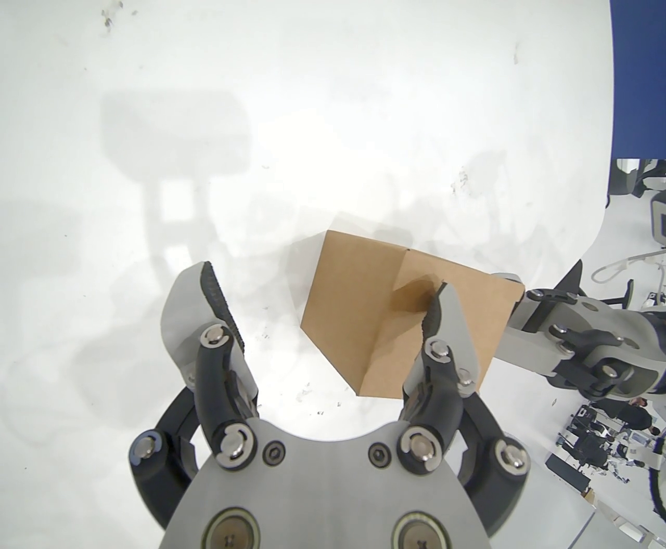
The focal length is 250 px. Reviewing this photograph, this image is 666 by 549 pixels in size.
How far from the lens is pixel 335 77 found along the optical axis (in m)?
0.154

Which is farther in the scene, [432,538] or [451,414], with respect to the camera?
[451,414]

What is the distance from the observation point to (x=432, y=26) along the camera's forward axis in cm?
17.3

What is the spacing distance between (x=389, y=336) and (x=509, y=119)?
0.890 ft

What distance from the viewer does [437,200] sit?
22.7 centimetres

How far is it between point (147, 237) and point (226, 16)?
124mm

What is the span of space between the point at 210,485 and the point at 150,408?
0.145m

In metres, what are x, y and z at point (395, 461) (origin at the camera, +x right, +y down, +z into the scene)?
(0.017, 0.044, 0.059)

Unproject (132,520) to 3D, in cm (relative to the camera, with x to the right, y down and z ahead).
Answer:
(-15.4, 19.1, 17.8)

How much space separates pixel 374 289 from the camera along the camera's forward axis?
0.134 meters

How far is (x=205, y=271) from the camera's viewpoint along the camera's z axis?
0.361ft

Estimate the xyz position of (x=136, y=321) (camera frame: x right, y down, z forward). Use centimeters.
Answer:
(-11.0, 2.3, 14.2)

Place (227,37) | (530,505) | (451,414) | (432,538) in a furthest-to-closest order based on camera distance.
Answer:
(530,505), (227,37), (451,414), (432,538)

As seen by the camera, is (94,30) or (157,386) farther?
(157,386)

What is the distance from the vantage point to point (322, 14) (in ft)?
0.456

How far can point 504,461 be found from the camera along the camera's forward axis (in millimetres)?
66

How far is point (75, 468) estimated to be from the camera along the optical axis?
14.7 centimetres

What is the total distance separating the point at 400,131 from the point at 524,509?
47.8 cm

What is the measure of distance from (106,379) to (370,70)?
261 millimetres

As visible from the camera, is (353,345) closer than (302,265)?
Yes

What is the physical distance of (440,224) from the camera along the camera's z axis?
0.238 meters

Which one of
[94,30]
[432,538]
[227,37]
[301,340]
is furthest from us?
[301,340]

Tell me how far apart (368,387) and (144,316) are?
0.447 feet
